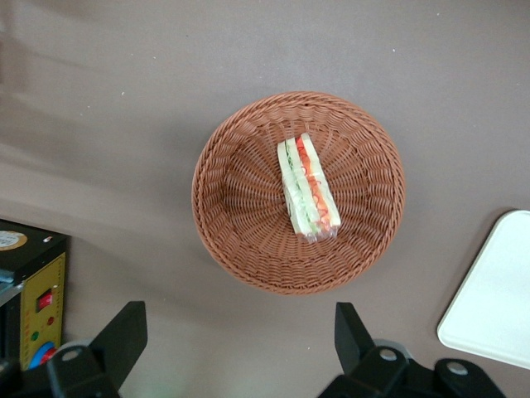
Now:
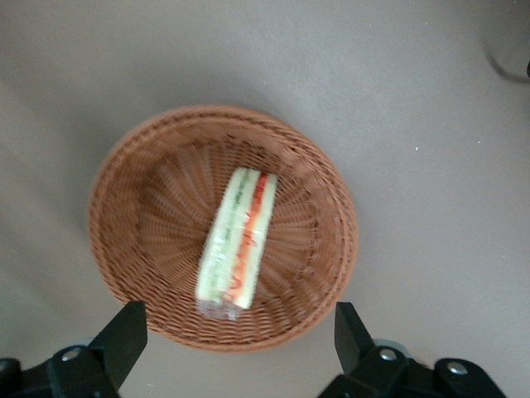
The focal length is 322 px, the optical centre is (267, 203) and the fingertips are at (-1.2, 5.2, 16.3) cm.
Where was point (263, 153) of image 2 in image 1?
[288, 124]
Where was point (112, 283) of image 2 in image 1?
[243, 275]
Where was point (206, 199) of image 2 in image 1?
[269, 179]
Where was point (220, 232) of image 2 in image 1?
[292, 187]
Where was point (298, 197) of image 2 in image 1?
[331, 138]
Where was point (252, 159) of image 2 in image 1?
[284, 132]
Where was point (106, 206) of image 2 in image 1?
[208, 223]
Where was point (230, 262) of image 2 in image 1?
[311, 201]
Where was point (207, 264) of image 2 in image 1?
[296, 212]
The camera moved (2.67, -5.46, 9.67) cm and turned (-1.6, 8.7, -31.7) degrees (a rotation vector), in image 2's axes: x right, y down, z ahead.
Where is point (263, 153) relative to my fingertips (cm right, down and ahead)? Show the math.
In image 1: (288, 124)
Lens distortion: small
With the camera's turn undone = (288, 124) rotated by (1.6, -8.7, 31.7) degrees = (282, 125)
Parallax in y = 125 − 153 = -28 px
Pixels from centre = 125 − 203 = -78 px
Depth = (focal length × move down − pixels from centre × move ahead) ÷ parallax = (322 × (-5.46) − (-78) × 9.67) ÷ (-28) = (-1758.12 − (-754.26)) ÷ (-28) = -1003.86 ÷ (-28) = 35.9 cm
Right of the camera = (x − centre x) × depth ÷ focal length = (263 − 267) × 35.9 ÷ 322 = -0.4 cm
Down from the camera = (y − centre y) × depth ÷ focal length = (153 − 203) × 35.9 ÷ 322 = -5.6 cm
From the fingertips = (right, down, depth) − fingertips = (-0.4, -5.6, 35.9) − (-1.2, 5.2, 16.3) = (0.8, -10.8, 19.6) cm
Would closing now pinch that exact spot? no
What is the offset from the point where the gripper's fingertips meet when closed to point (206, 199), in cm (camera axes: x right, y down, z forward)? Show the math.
In image 1: (269, 179)
Lens distortion: small
With the camera's turn undone = (269, 179) rotated by (1.6, -8.7, 31.7) degrees = (237, 162)
Parallax in y = 162 − 199 = -37 px
Pixels from centre = 162 − 203 = -41 px
Depth = (focal length × move down − pixels from centre × move ahead) ÷ parallax = (322 × (-5.46) − (-41) × 9.67) ÷ (-37) = (-1758.12 − (-396.47)) ÷ (-37) = -1361.65 ÷ (-37) = 36.8 cm
Right of the camera = (x − centre x) × depth ÷ focal length = (206 − 267) × 36.8 ÷ 322 = -7.0 cm
Down from the camera = (y − centre y) × depth ÷ focal length = (199 − 203) × 36.8 ÷ 322 = -0.5 cm
From the fingertips = (right, down, depth) − fingertips = (-7.0, -0.5, 36.8) − (-1.2, 5.2, 16.3) = (-5.8, -5.7, 20.5) cm
Would closing now pinch that exact spot? no
